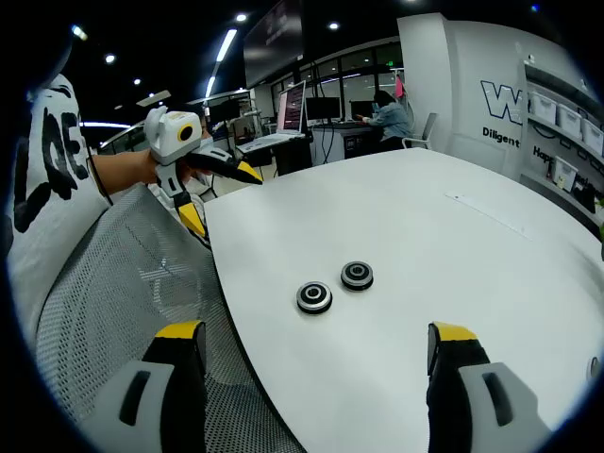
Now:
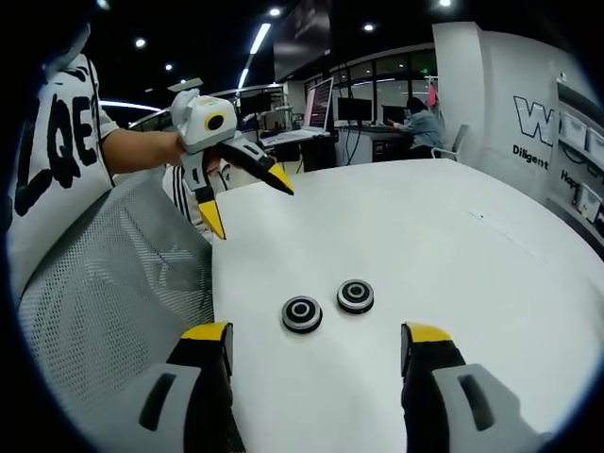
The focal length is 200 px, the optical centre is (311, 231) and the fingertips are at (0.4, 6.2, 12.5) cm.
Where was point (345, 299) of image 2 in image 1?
[349, 278]
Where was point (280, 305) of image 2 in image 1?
[291, 293]
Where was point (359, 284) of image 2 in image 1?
[359, 265]
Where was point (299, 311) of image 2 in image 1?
[312, 294]
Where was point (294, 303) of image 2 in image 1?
[307, 288]
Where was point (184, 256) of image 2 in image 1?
[188, 267]
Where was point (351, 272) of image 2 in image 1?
[348, 255]
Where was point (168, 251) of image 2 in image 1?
[173, 264]
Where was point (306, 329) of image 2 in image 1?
[320, 309]
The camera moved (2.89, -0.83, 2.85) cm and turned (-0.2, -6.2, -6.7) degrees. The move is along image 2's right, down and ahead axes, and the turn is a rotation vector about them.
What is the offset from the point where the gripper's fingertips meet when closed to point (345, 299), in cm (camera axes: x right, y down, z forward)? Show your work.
In image 1: (349, 278)
Lens distortion: small
Without the rotation = (349, 278) rotated by (0.2, 6.2, 6.7) degrees = (366, 284)
Parallax in x = 366 - 345 = 21 px
Pixels from centre = 366 - 311 = 55 px
Depth = (focal length * move right - pixels from centre * move ahead) / parallax = (200 * 2.89 - 55 * 2.85) / 21 = (578 - 156.75) / 21 = 421.25 / 21 = 20.1 cm
Right of the camera: about 3.7 cm
Down from the camera: about 7.2 cm
Offset = (right, down, depth) - fingertips = (3.7, 7.2, 20.1) - (0.4, 6.2, 12.5) = (3.3, 1.0, 7.6) cm
Between the fingers? no
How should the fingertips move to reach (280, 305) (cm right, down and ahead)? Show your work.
In image 1: (291, 293)
Lens distortion: small
Without the rotation = (291, 293) rotated by (0.2, 6.2, 6.7) degrees = (306, 290)
Parallax in x = 306 - 280 = 26 px
Pixels from centre = 306 - 311 = -5 px
Depth = (focal length * move right - pixels from centre * move ahead) / parallax = (200 * 2.89 - (-5) * 2.85) / 26 = (578 - (-14.25)) / 26 = 592.25 / 26 = 22.8 cm
Right of the camera: about -3.7 cm
Down from the camera: about 8.9 cm
Offset = (right, down, depth) - fingertips = (-3.7, 8.9, 22.8) - (0.4, 6.2, 12.5) = (-4.1, 2.7, 10.3) cm
Between the fingers? no
